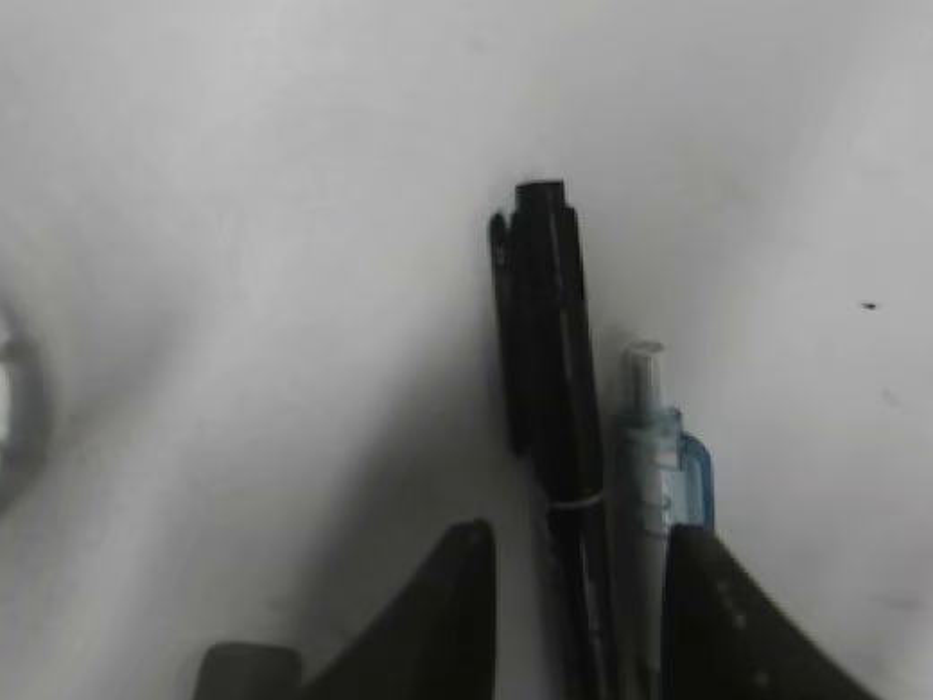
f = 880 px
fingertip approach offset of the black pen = 0.9 inches
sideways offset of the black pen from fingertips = 0.2 inches to the left
